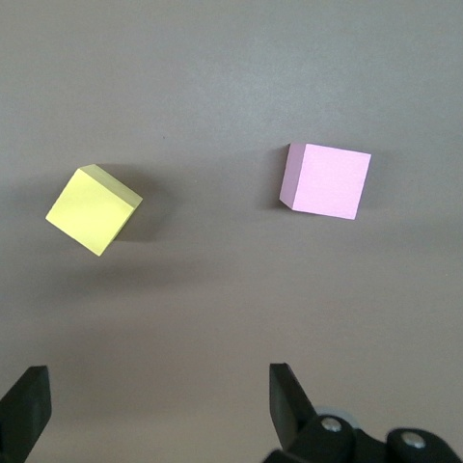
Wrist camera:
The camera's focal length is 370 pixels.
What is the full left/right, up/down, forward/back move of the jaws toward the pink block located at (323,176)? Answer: Right 5.3 inches, then up 3.6 inches, then forward 7.0 inches.
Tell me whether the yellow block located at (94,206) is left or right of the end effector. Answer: Left.
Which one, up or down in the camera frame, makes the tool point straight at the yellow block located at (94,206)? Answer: Up.
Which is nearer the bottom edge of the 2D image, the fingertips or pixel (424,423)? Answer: Pixel (424,423).
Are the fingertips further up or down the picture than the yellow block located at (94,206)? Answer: Down.
